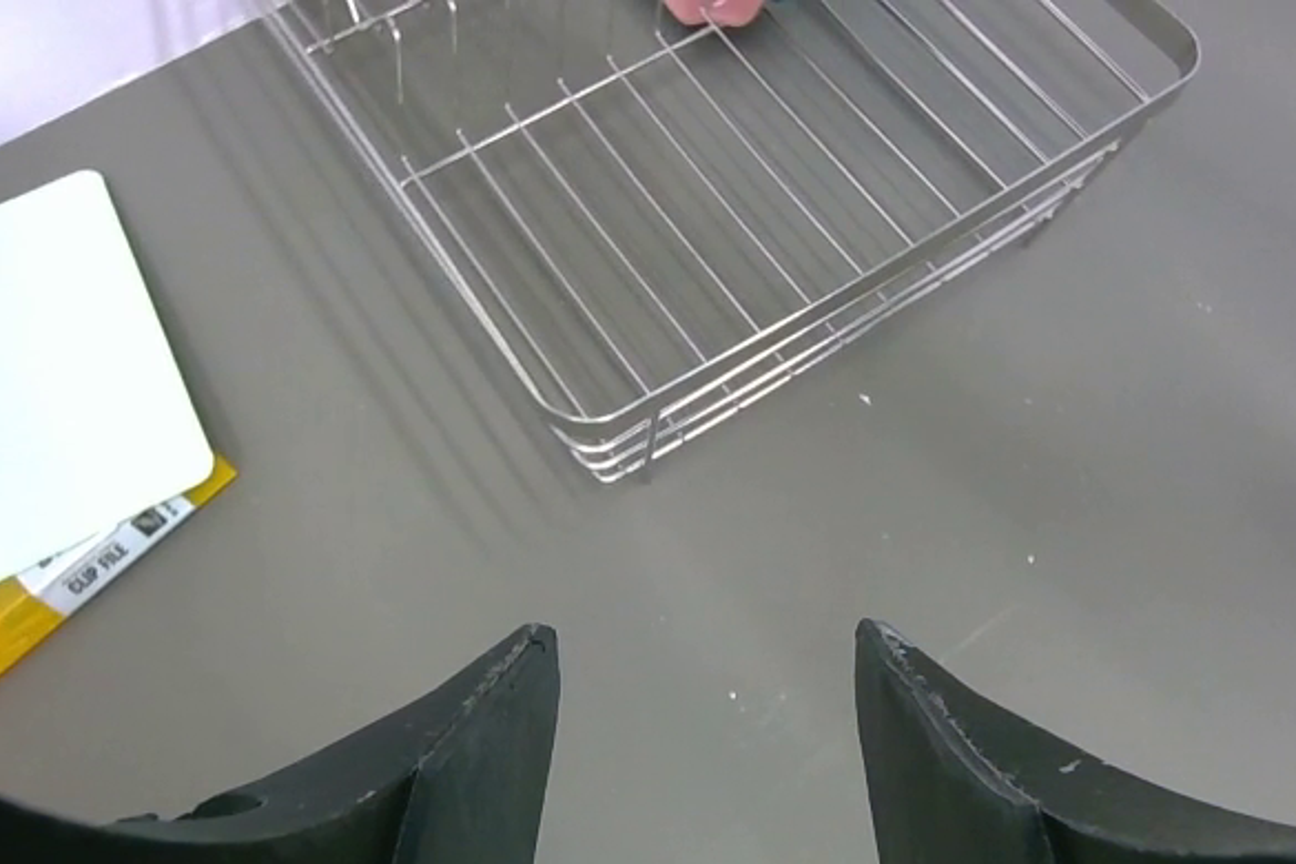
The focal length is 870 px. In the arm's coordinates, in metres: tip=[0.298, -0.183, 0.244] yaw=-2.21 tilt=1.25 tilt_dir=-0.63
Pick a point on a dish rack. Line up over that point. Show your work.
Dish rack: at (670, 211)
Spot straight below the gripper: (714, 783)
Offset right in the image ≈ -0.023 m
Offset up in the image ≈ 0.286 m
Image right, in the arm's axes = (cos(yaw), sin(yaw)) = (cos(-2.21), sin(-2.21)) = (-0.597, -0.803)
Image up, in the arm's axes = (-sin(yaw), cos(yaw)) = (0.803, -0.597)
Move = offset right × image right + offset up × image up = -0.023 × (-0.597, -0.803) + 0.286 × (0.803, -0.597) = (0.243, -0.152) m
Target = tip + move = (0.298, -0.183) + (0.243, -0.152) = (0.541, -0.335) m
Length of the move = √(0.243² + (-0.152)²) = 0.287 m
Lined up already (within 0.02 m)? 0.287 ≥ 0.02, so no
